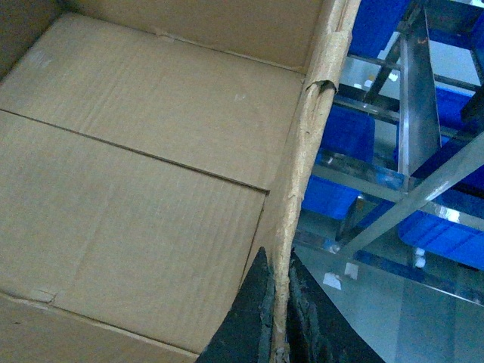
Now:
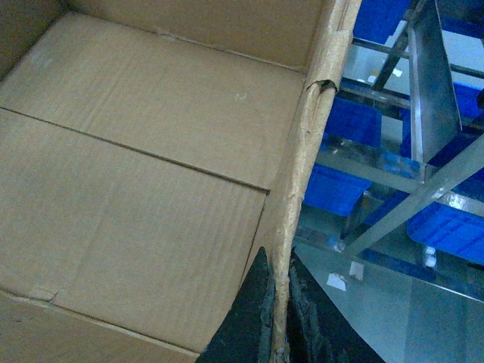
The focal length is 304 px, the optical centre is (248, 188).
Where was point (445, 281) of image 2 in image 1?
[433, 281]
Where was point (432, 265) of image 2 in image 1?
[422, 265]
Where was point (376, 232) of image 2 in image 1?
[369, 235]
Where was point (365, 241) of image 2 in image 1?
[359, 243]
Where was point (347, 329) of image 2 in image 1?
on the gripper
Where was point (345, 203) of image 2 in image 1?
[339, 207]
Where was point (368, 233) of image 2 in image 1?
[361, 236]
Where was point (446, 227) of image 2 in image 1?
[435, 230]
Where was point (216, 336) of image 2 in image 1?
on the gripper
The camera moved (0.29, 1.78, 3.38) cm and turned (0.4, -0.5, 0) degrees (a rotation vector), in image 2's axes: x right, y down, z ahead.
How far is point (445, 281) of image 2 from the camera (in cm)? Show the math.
In image 1: (433, 281)
Lens distortion: small
Without the rotation = (433, 281) rotated by (-0.4, 0.5, 0) degrees = (437, 284)
Disparity in x = 437 - 445 = -8 px, too small to triangulate
Depth ≈ 77.7 cm
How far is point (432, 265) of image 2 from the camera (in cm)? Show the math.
In image 1: (422, 265)
Lens distortion: small
Without the rotation = (422, 265) rotated by (-0.4, 0.5, 0) degrees = (426, 268)
Disparity in x = 426 - 432 = -6 px, too small to triangulate
Depth ≈ 80.9 cm
